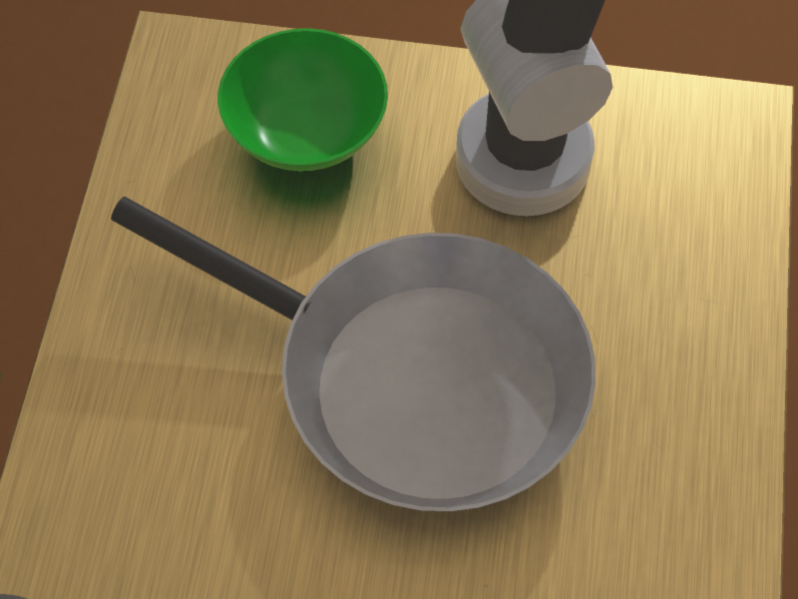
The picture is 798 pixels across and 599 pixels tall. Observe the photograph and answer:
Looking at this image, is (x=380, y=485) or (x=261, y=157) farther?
(x=261, y=157)

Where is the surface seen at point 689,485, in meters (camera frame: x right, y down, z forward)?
(0.222, 0.142, 1.191)

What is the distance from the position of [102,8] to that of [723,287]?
1.586 metres

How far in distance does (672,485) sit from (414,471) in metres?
0.198

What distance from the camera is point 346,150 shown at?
1.331 m

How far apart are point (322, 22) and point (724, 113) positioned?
130.8 cm

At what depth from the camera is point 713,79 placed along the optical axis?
1387mm

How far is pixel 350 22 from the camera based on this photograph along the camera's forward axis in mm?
2575

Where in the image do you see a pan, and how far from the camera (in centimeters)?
[420,362], 123.9 centimeters

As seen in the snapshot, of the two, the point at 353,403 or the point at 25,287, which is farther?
the point at 25,287

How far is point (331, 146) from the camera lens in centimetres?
134.4

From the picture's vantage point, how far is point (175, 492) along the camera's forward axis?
1187mm

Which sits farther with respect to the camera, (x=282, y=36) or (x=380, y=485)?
(x=282, y=36)

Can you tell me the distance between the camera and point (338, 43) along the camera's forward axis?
1351 millimetres

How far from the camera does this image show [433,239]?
1.251 metres

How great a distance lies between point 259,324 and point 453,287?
0.160 meters

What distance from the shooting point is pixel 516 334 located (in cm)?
125.2

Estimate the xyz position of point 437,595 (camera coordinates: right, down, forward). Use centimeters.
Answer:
(2.8, 21.8, 114.6)
